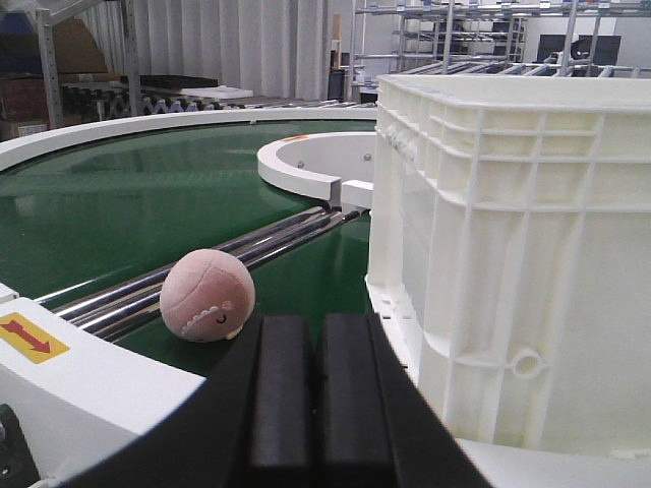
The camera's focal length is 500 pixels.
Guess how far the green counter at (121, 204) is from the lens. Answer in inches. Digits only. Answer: 31.9
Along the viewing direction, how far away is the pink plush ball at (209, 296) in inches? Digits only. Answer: 16.7
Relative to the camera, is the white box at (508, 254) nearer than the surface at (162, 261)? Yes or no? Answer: yes
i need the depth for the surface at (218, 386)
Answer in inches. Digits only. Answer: 3.5
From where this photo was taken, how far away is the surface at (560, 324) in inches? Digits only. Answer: 10.6
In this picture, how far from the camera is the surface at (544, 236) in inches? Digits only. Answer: 10.1
